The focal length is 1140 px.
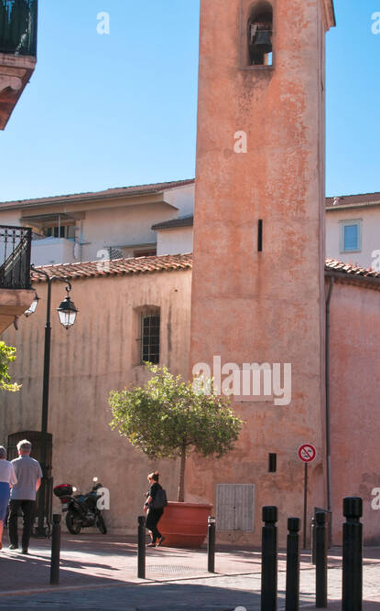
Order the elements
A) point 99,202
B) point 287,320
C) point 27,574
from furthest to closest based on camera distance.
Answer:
point 99,202 → point 287,320 → point 27,574

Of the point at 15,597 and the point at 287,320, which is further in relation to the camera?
the point at 287,320

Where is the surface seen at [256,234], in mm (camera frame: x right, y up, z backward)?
(2137, 2243, -36681)

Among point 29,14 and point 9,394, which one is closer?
point 29,14

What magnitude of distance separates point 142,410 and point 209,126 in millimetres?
10617

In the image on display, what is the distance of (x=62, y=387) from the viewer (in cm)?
4023

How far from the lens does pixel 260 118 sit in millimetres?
37504

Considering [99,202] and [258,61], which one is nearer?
[258,61]

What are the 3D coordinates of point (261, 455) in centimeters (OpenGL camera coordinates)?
(222, -464, -3514)

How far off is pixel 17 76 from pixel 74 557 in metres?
8.70

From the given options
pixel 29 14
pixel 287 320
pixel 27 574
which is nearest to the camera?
pixel 27 574

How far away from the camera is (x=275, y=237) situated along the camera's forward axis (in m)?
36.5

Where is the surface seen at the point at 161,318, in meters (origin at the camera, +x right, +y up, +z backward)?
(-0.96, -0.46, -39.15)

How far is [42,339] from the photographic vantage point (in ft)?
135

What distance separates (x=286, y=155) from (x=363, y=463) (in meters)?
10.5

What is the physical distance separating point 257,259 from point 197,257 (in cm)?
206

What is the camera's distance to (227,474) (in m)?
35.2

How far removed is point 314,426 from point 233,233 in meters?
6.76

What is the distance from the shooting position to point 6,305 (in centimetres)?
2260

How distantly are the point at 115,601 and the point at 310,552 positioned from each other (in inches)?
594

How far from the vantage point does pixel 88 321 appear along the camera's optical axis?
40297 millimetres

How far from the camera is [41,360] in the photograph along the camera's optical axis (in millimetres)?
41142

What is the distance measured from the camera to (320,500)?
34.9 m
